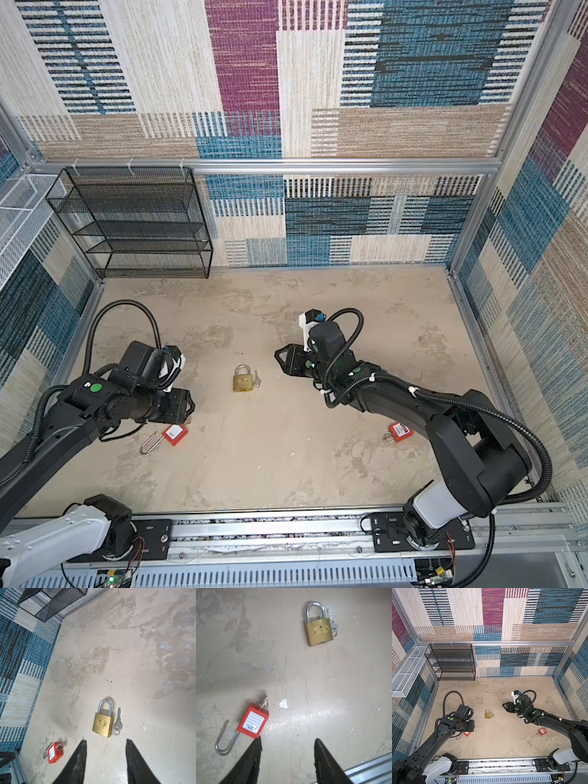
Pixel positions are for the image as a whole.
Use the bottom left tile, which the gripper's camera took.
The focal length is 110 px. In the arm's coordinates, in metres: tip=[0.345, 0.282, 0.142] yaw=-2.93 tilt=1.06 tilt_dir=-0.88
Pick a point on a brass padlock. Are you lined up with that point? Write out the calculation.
Brass padlock: at (102, 723)
Where the gripper would land if lowered straight down: (152, 742)
Gap right in the picture ≈ -0.094 m
Gap up in the picture ≈ 0.033 m
Picture right, in the arm's axes = (cos(yaw), sin(yaw)) = (cos(-2.93), sin(-2.93)) = (-0.978, -0.210)
Picture up, in the arm's axes = (-sin(yaw), cos(yaw)) = (0.210, -0.978)
Move = gap right × picture right + gap up × picture up = -0.094 × (-0.978, -0.210) + 0.033 × (0.210, -0.978) = (0.099, -0.013) m
New position = tip + move = (0.345, 0.282) + (0.099, -0.013) = (0.444, 0.269) m
Length of the move = √(0.099² + (-0.013)²) = 0.100 m
Lined up (within 0.02 m)? 0.100 ≥ 0.02, so no
